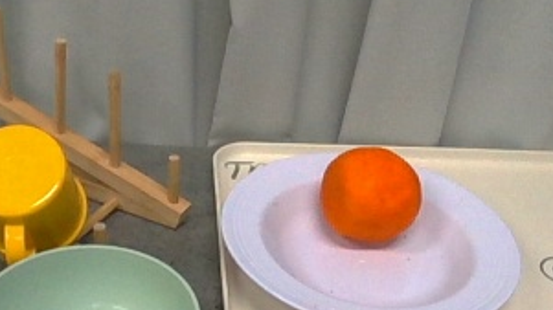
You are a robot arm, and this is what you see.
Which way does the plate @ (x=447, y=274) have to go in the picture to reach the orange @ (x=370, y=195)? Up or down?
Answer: up
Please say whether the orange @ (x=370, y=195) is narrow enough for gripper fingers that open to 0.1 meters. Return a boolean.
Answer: true
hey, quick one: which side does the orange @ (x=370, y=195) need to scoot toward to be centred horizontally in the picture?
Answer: left
